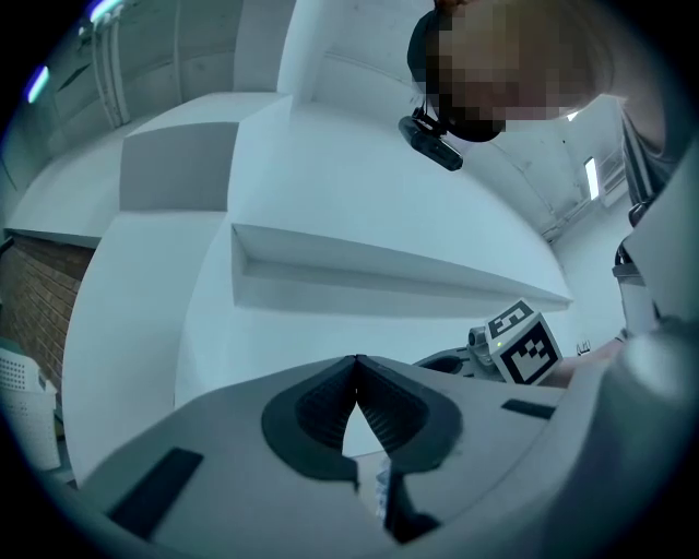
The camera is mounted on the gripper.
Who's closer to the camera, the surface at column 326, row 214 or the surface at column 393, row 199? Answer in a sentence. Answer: Out of the surface at column 326, row 214 and the surface at column 393, row 199, closest to the camera is the surface at column 326, row 214.
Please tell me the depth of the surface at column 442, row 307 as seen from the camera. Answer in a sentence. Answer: The camera sees the surface at column 442, row 307 at a depth of 23.5 inches.
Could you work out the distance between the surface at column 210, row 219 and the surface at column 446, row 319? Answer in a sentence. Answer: A straight line from the surface at column 210, row 219 to the surface at column 446, row 319 would be 30.8 inches long.
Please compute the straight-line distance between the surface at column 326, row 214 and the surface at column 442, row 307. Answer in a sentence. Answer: The surface at column 326, row 214 and the surface at column 442, row 307 are 21.5 inches apart.
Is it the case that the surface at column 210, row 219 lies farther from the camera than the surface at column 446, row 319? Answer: no
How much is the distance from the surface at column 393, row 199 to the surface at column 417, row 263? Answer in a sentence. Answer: As the crow flies, the surface at column 393, row 199 to the surface at column 417, row 263 is 8.8 inches.
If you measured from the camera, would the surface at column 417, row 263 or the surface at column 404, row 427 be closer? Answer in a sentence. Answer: Comparing how far the surface at column 417, row 263 and the surface at column 404, row 427 are from the camera, the nearer is the surface at column 404, row 427.
